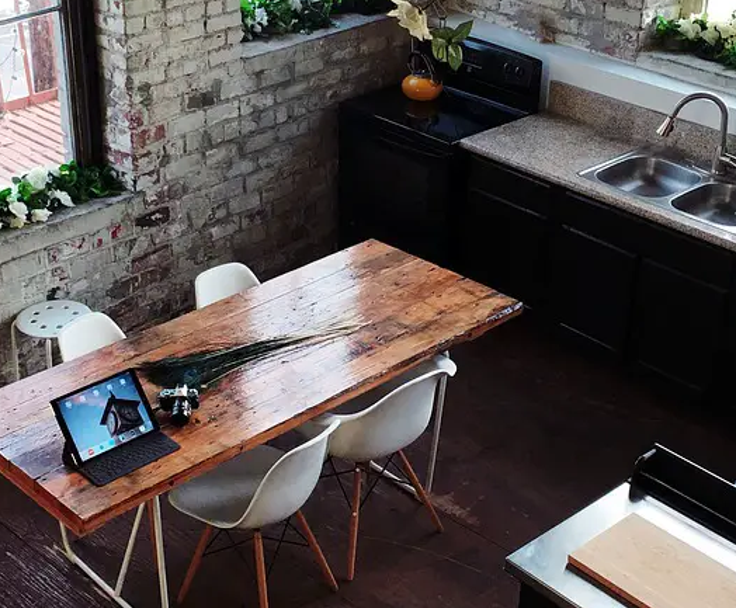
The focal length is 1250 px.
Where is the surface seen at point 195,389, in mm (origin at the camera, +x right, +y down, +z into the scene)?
(-573, 284, 4208)

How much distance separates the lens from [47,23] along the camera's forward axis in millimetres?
5317

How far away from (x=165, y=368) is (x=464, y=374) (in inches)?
76.6

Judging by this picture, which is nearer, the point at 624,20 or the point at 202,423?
the point at 202,423

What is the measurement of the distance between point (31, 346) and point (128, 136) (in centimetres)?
102

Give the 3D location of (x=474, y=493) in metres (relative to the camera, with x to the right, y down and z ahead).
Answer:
(0.43, 0.77, 5.13)

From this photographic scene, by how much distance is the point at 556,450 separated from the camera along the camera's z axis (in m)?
5.39

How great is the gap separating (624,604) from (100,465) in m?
1.60

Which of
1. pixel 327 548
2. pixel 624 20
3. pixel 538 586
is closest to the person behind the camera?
pixel 538 586

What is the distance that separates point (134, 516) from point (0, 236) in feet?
4.27

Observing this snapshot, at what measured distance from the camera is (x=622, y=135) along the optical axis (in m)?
6.03

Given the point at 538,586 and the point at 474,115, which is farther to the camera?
the point at 474,115

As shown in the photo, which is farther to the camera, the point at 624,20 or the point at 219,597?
the point at 624,20

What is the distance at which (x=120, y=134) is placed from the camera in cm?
556

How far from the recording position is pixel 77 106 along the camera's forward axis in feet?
18.2

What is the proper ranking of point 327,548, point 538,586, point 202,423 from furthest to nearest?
point 327,548 > point 202,423 > point 538,586

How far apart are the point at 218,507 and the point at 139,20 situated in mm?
2247

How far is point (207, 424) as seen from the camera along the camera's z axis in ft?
13.4

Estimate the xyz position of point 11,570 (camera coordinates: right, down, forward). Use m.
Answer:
(-1.31, 0.98, 4.70)

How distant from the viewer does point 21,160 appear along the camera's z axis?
5.46 metres

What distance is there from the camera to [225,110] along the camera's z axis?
19.3 ft

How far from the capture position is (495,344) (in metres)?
6.12

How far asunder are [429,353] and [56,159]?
213 centimetres
